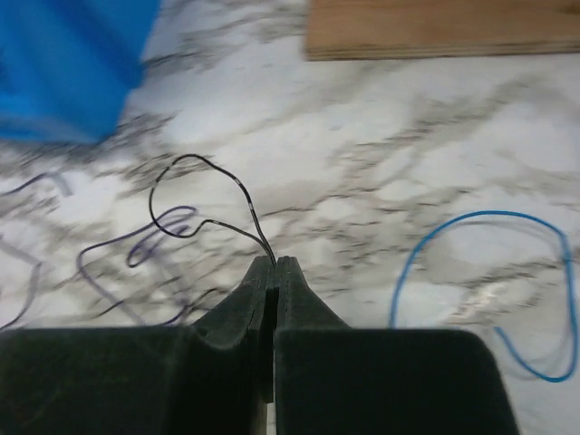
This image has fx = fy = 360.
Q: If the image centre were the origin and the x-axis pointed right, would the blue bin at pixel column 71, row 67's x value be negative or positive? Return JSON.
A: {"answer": "negative"}
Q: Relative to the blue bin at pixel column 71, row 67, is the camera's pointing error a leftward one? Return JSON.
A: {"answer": "no"}
